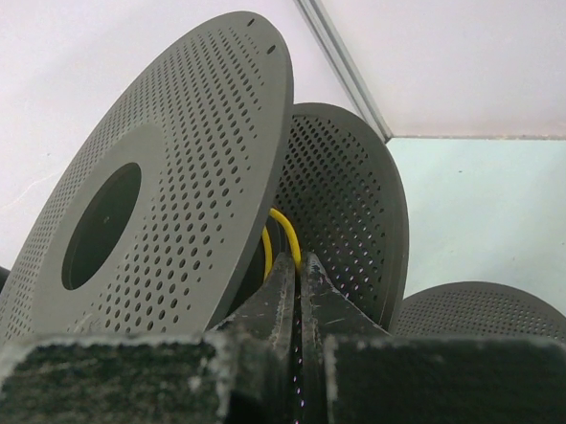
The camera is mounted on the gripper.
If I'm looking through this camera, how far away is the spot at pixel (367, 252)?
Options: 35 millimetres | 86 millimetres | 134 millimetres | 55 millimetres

134 millimetres

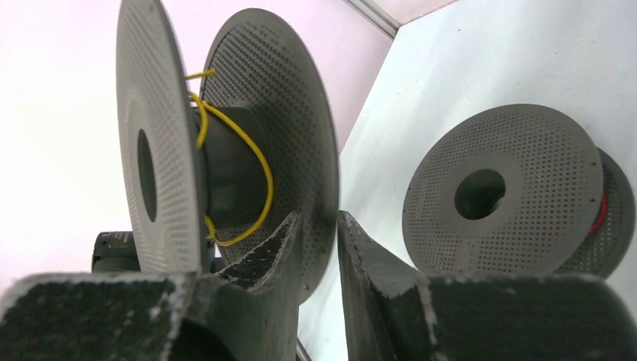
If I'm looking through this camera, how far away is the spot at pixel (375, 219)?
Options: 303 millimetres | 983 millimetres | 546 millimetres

546 millimetres

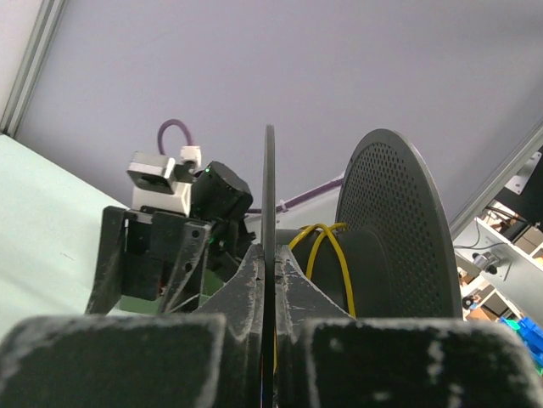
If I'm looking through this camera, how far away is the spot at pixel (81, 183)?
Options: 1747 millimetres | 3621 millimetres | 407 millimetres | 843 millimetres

843 millimetres

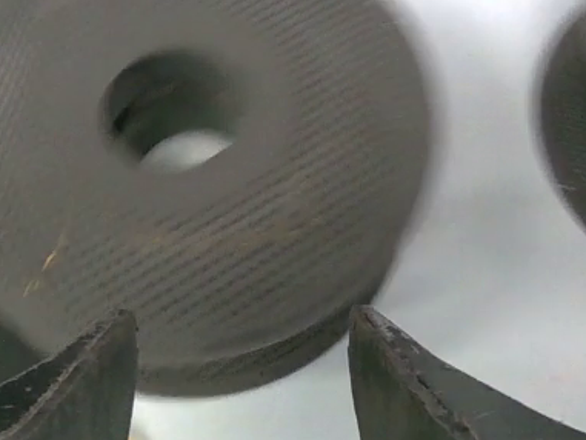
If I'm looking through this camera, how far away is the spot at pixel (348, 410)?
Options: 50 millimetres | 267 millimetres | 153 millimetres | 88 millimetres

267 millimetres

